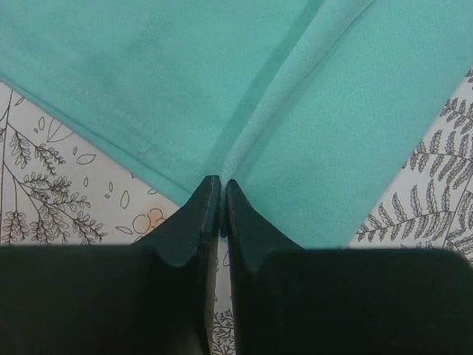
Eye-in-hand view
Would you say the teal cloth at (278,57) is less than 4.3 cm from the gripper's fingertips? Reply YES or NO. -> NO.
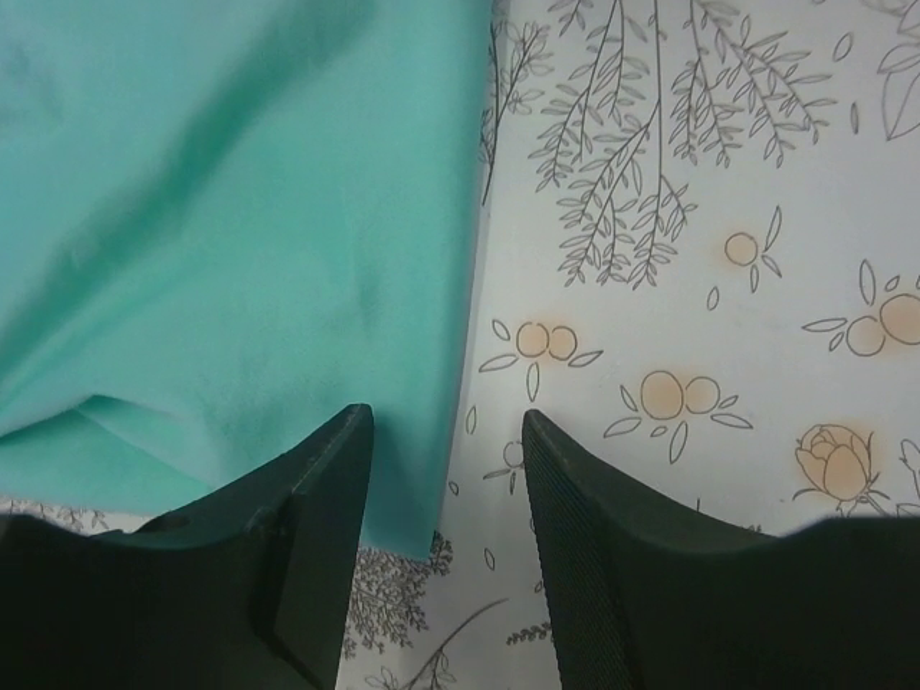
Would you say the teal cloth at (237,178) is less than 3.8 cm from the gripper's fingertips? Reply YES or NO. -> NO.
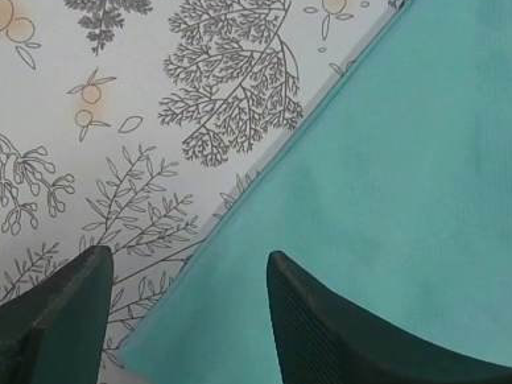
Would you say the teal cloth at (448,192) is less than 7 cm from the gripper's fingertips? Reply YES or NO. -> NO.
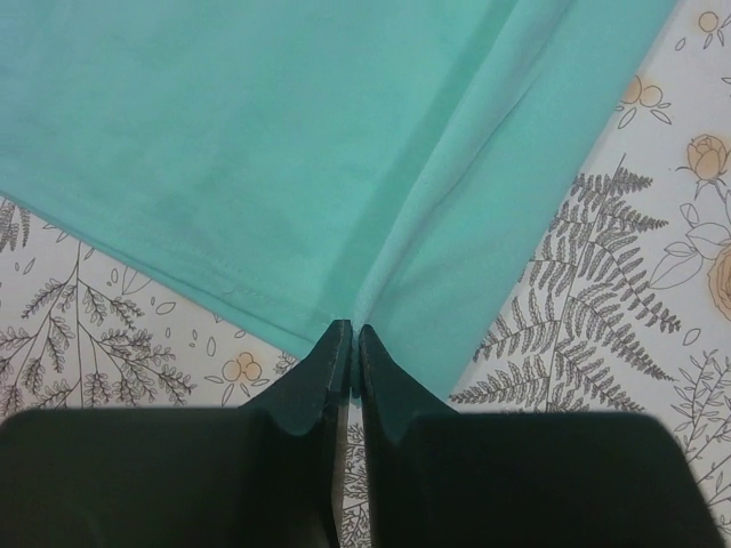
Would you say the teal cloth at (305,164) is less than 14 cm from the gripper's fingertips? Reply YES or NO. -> YES.
